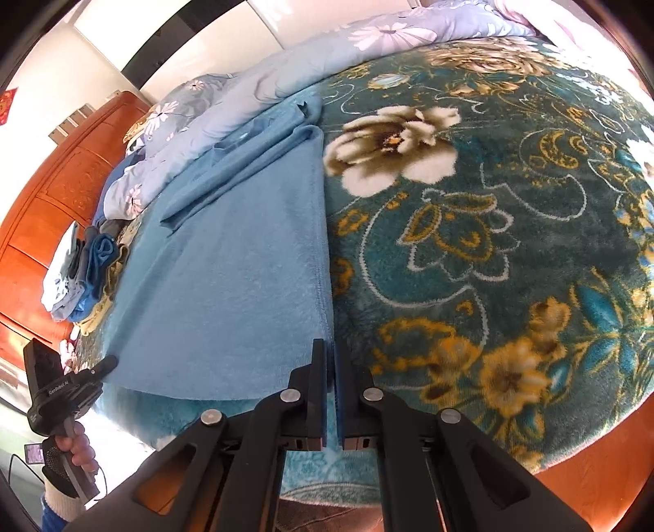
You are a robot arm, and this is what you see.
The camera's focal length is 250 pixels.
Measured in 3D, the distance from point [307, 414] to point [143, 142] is 54.5 inches.
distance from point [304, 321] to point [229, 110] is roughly 24.6 inches
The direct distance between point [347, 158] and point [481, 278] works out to 6.9 inches.
